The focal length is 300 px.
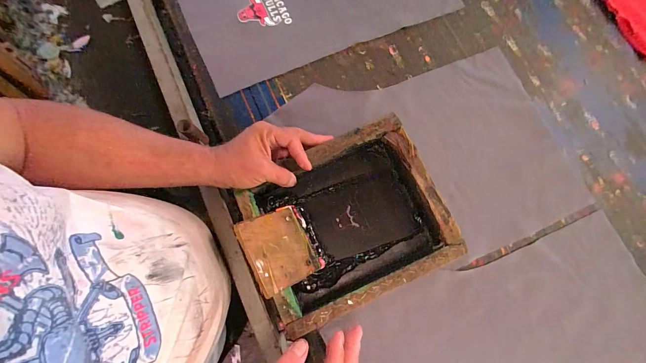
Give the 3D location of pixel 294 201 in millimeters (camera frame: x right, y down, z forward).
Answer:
(-45, 31, 463)

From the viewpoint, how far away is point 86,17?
59.38 inches

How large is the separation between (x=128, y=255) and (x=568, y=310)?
57.8 centimetres

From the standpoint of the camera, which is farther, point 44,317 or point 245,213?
point 245,213

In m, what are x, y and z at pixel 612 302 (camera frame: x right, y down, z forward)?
(0.418, 0.175, 0.435)

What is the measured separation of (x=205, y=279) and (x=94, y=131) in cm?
22.2

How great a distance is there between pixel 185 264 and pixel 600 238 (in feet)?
1.964

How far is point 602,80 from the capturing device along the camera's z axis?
0.526 meters

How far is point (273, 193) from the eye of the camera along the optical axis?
457 millimetres

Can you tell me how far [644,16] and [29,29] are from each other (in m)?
2.232

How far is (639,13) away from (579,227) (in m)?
0.421

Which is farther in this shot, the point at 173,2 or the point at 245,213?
the point at 173,2

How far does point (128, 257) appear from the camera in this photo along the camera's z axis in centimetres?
30.7

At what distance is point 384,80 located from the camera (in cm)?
51.2

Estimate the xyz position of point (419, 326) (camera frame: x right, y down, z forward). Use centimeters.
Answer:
(14.0, 21.0, 43.6)

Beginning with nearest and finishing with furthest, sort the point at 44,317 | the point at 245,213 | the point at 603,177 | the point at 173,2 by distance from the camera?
the point at 44,317
the point at 245,213
the point at 603,177
the point at 173,2

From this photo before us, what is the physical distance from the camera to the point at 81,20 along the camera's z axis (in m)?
1.507

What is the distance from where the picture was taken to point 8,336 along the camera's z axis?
19.4 cm

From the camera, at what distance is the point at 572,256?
453 millimetres

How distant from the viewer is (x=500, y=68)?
1.697 ft

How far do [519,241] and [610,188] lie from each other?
18.2cm

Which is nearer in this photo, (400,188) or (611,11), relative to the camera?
(400,188)

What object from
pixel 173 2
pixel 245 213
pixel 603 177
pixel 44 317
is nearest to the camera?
pixel 44 317
